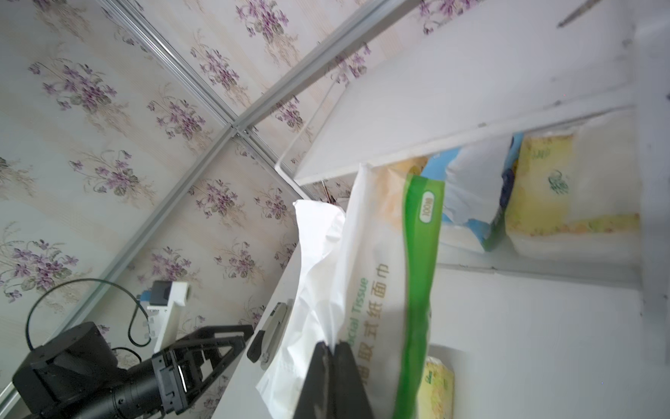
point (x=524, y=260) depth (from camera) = 26.4 cm
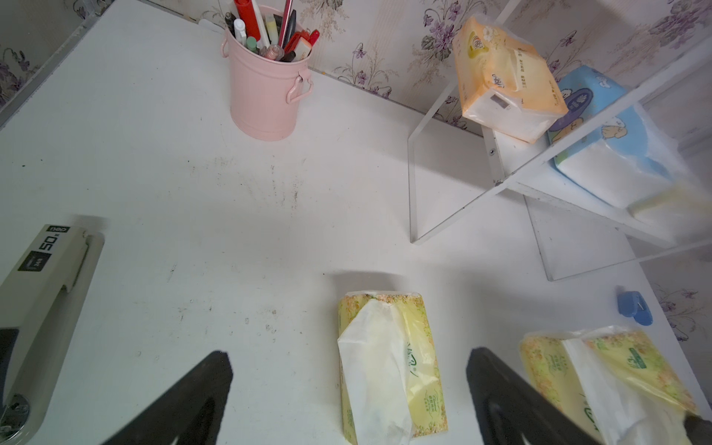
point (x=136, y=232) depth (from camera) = 25.6 cm
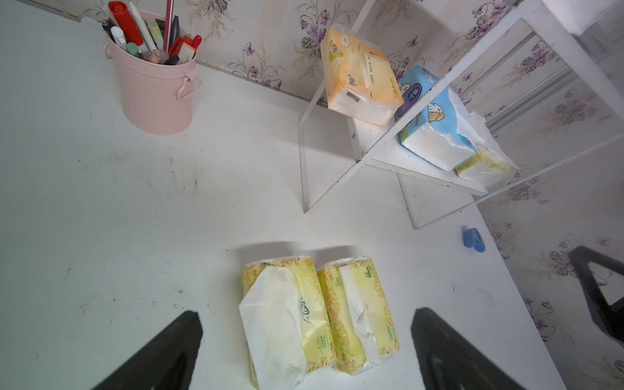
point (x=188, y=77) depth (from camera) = 28.6 cm
